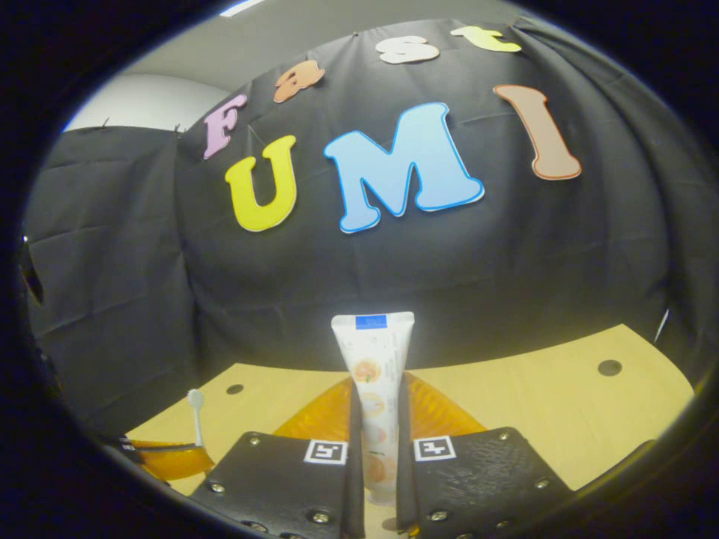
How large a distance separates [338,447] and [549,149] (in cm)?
66.7

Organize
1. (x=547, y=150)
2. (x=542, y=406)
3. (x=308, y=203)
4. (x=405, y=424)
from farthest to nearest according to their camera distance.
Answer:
1. (x=308, y=203)
2. (x=547, y=150)
3. (x=542, y=406)
4. (x=405, y=424)

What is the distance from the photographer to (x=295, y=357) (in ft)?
2.388

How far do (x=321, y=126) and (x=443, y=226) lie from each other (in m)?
0.517

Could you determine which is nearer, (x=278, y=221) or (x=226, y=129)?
(x=278, y=221)

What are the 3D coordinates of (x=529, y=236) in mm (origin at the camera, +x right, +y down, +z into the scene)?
(377, -89, 436)

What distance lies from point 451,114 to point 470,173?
0.661 ft

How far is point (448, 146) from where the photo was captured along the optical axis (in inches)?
18.94

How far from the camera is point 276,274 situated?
0.712 m

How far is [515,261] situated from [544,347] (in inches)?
10.58

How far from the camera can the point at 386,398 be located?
0.362 ft

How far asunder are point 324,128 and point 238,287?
66.6cm

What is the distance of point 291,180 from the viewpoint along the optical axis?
0.669 meters

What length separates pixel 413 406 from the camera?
94 millimetres

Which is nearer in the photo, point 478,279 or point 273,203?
point 478,279

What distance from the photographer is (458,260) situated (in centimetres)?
51.0

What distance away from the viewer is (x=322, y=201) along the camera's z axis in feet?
2.070

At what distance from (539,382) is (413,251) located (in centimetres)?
42.1

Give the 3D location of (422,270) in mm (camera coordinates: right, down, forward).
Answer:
(147, 3, 546)

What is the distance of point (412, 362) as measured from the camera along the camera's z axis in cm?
57.7

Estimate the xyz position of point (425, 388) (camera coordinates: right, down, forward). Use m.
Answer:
(0.034, 0.072, 0.111)

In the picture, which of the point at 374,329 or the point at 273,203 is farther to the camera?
the point at 273,203

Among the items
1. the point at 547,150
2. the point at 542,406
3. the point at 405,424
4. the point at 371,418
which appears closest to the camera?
the point at 405,424
